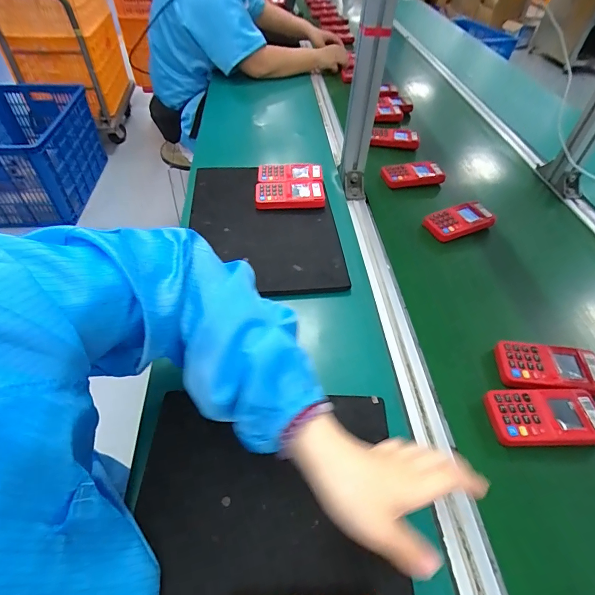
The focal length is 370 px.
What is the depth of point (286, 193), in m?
0.660
